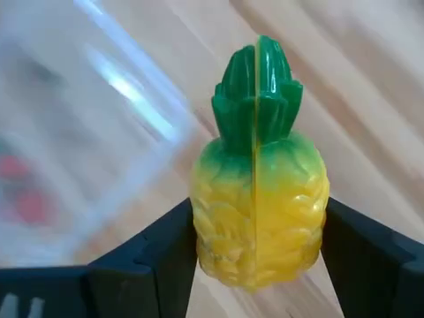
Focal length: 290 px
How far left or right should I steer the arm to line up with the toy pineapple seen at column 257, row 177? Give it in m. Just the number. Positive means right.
-0.004
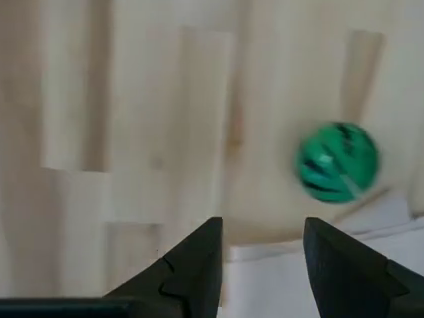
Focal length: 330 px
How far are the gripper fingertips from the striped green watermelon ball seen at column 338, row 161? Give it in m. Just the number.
0.127
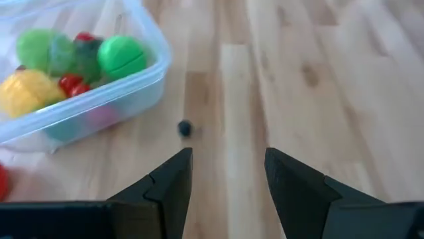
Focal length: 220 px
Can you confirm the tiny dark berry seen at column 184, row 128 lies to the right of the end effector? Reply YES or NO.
NO
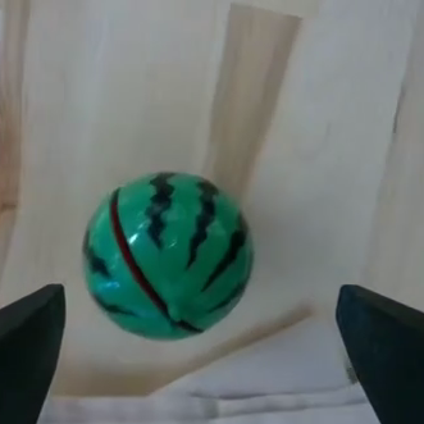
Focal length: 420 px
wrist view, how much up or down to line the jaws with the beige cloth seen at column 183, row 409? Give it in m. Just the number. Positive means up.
-0.093
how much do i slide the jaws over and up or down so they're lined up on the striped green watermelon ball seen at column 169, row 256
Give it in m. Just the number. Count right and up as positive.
(-0.011, 0.005)
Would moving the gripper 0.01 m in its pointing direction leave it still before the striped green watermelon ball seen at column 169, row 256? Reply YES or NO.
YES
